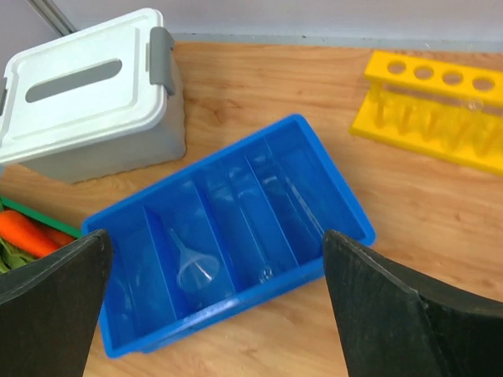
How far ahead of your fingertips is the yellow plastic test-tube rack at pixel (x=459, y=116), counting only the way the gripper faces? -> 27.2 cm or so.
Is the yellow plastic test-tube rack to your left, gripper-wise? -> no
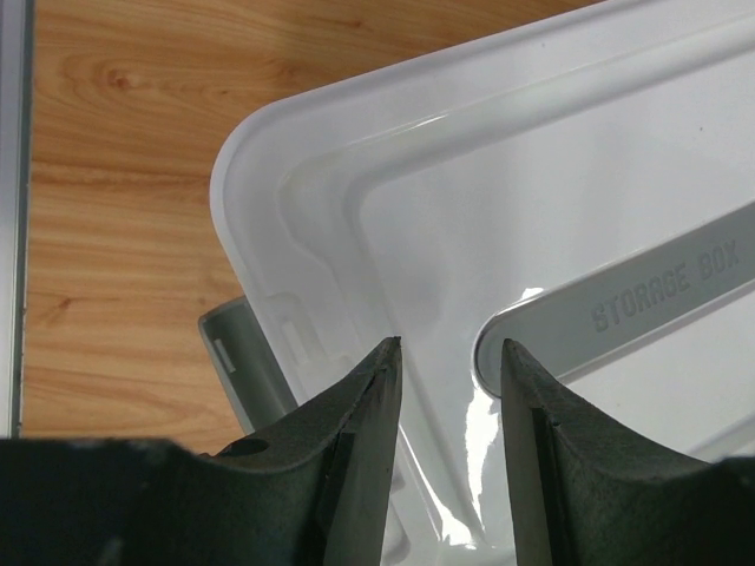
How far ahead of your fingertips is the lid at pixel (x=606, y=177), counting only the way the gripper faces? -> 7.1 cm or so.
Is the lid at pixel (x=606, y=177) to your left, gripper-wise? -> no
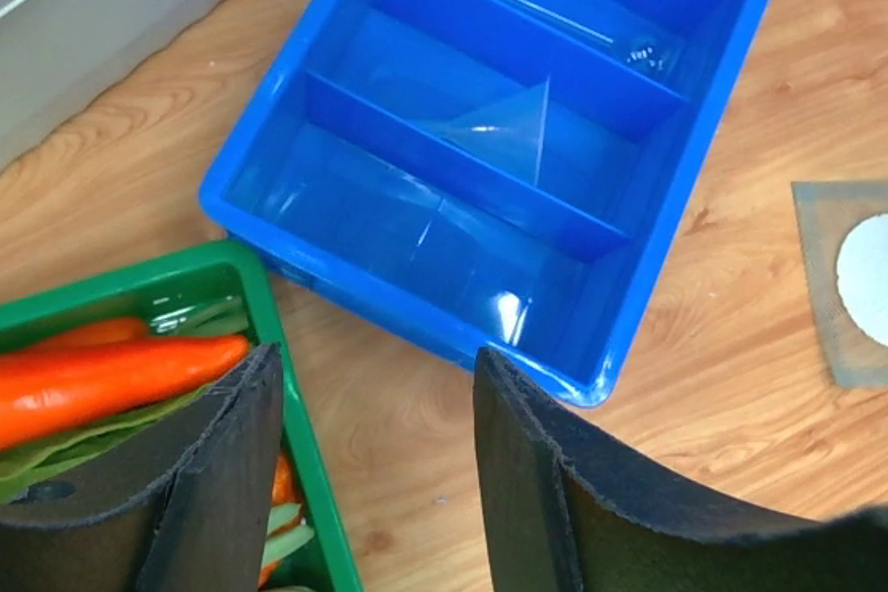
How far ahead of your fingertips is the blue tray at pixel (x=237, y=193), counting only the way the gripper faces? -> 14.9 cm or so.
Is the blue tray to your left, gripper-wise? -> yes
